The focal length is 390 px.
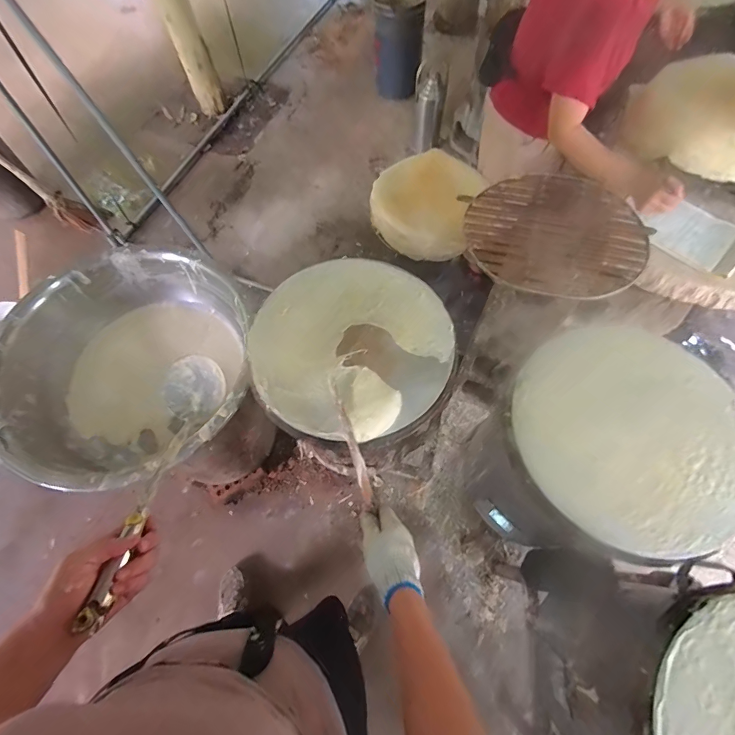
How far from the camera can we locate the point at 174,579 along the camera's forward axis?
130.8cm

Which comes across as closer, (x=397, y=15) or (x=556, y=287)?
(x=556, y=287)

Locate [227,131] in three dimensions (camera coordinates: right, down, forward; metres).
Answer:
(-0.852, -1.439, 2.363)

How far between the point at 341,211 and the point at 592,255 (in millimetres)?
1447

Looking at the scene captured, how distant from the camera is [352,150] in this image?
2125mm

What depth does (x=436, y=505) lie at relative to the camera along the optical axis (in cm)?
139.3

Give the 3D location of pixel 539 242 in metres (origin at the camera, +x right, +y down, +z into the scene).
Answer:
(0.385, -0.281, 0.867)

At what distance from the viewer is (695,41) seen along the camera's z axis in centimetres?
154.6

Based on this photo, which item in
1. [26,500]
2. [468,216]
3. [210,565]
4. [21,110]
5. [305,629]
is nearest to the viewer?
[468,216]

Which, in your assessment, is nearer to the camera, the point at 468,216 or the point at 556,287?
the point at 556,287

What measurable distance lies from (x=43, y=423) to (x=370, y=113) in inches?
84.53

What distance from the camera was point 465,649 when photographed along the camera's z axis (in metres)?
1.231

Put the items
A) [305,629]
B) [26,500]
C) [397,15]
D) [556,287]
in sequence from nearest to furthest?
[556,287], [305,629], [26,500], [397,15]

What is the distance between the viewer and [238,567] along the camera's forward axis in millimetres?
1329

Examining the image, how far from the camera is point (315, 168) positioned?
6.931ft

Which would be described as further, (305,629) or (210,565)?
(210,565)

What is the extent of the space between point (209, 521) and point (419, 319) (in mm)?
1127

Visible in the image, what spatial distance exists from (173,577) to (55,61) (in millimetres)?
2331

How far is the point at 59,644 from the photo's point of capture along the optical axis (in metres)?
0.354

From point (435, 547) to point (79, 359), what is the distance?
1.191 metres

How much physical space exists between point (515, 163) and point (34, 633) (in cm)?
147.3

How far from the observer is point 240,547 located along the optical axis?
4.469ft

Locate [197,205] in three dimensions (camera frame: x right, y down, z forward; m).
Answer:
(-0.892, -0.852, 2.033)
